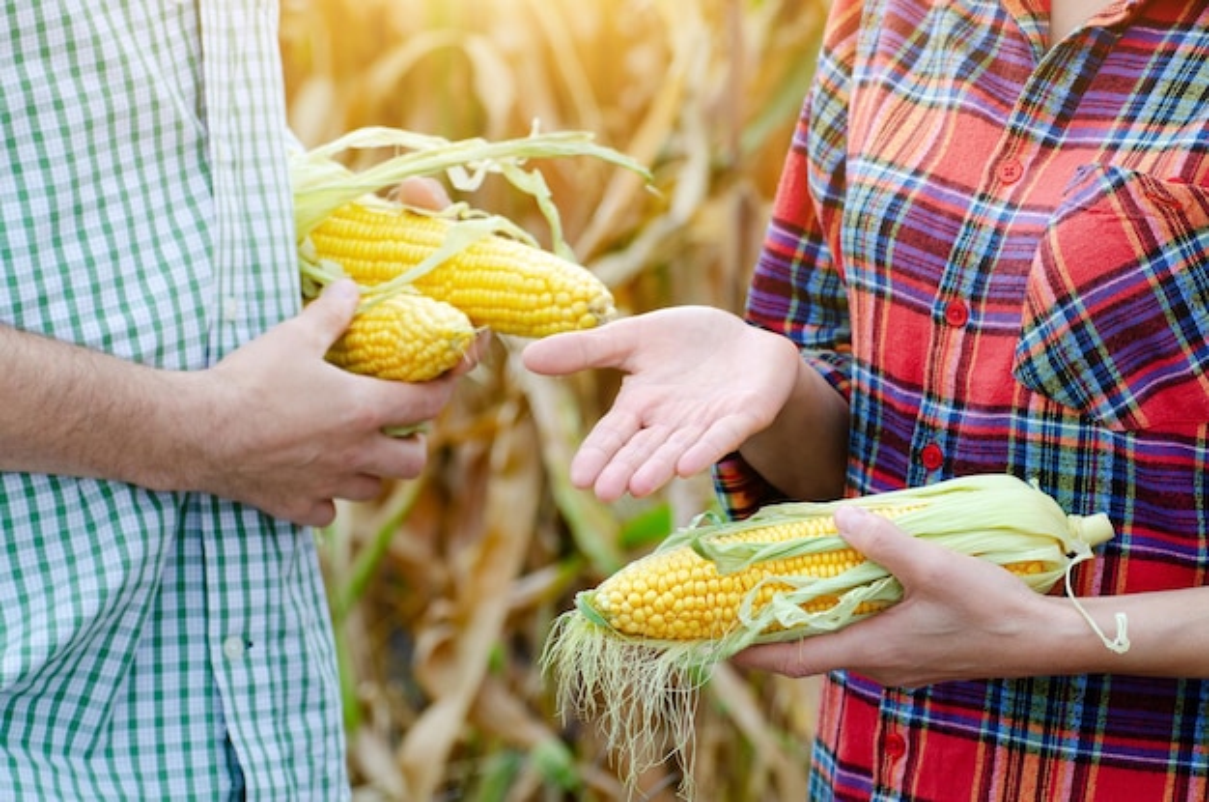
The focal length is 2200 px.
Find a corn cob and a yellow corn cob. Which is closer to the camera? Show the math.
Corn cob: pixel (445, 238), depth ~ 109.8 cm
Yellow corn cob: pixel (715, 594), depth ~ 95.9 cm
Compare the depths: 95.9 < 109.8
Closer: yellow corn cob
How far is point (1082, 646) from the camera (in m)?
0.941
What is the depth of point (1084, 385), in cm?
96.3
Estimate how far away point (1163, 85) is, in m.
0.956
